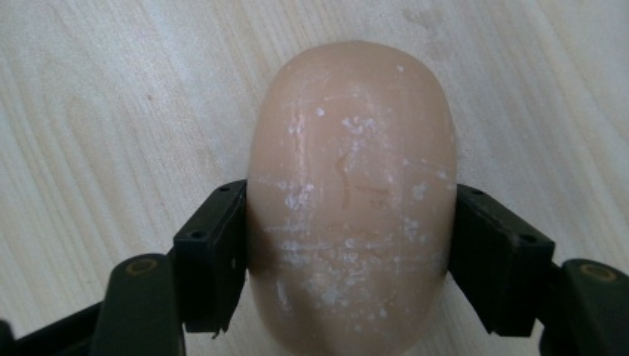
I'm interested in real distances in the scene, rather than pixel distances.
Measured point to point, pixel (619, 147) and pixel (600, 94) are 2 centimeters apart.
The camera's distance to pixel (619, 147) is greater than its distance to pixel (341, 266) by 3 centimeters.
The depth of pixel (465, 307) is 11 centimeters.
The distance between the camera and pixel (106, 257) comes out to 11 centimeters.
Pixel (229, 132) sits 11 centimeters from the camera.
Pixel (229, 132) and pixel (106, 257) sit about 6 centimeters from each other.
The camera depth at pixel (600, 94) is 10 centimeters.
